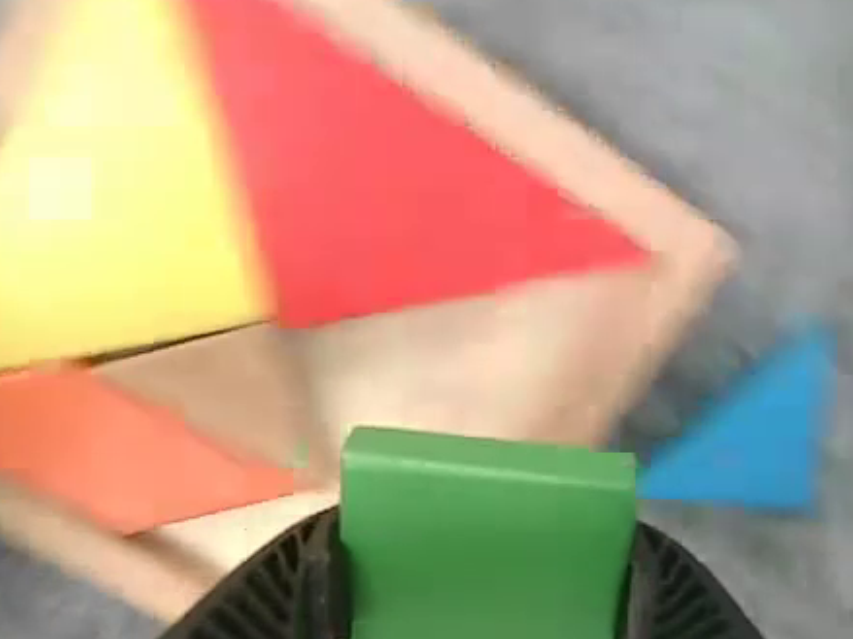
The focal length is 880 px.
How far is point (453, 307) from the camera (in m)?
0.170
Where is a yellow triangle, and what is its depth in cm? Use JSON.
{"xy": [107, 239], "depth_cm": 15.7}
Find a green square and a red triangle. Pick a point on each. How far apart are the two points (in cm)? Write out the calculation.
Green square: pixel (488, 546), depth ≈ 11.5 cm
Red triangle: pixel (383, 206), depth ≈ 15.6 cm
Gap across the image ≈ 5.6 cm
Depth gap = 15.6 − 11.5 = 4.1 cm
Distance = √(gap across the image² + depth gap²) = √(5.6² + 4.1²) = 6.9 cm
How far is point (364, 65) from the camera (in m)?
0.151
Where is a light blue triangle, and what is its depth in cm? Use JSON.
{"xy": [750, 455], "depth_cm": 17.2}
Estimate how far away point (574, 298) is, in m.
0.170
